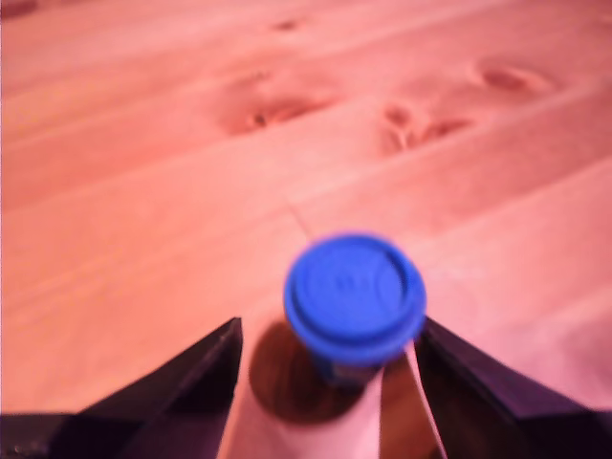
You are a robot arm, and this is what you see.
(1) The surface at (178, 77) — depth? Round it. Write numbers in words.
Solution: twenty-four centimetres
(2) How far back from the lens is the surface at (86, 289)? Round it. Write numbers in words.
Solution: sixteen centimetres
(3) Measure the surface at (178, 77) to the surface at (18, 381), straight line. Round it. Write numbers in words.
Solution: seventeen centimetres
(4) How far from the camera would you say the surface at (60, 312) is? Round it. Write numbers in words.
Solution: fifteen centimetres
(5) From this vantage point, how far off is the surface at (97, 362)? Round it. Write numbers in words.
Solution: fourteen centimetres
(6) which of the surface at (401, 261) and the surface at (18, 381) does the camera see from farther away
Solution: the surface at (18, 381)
